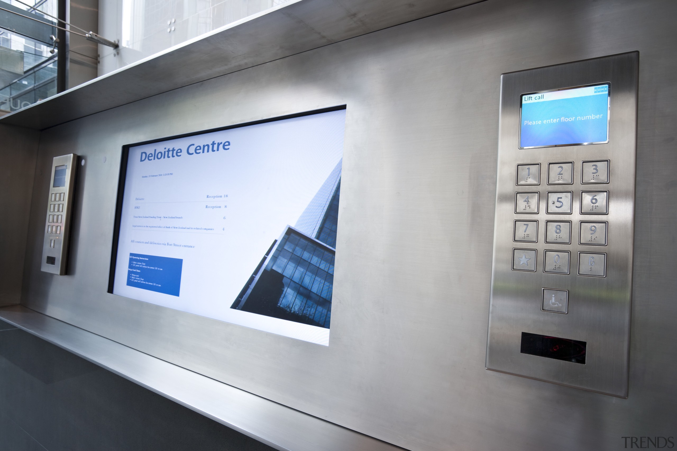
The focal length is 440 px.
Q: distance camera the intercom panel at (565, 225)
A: 50.8 cm.
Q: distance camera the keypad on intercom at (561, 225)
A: 50.9 cm.
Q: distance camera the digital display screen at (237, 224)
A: 88.6 cm.
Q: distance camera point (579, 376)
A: 49.9 cm.
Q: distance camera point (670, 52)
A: 49.1 cm.
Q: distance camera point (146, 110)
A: 110.7 cm.
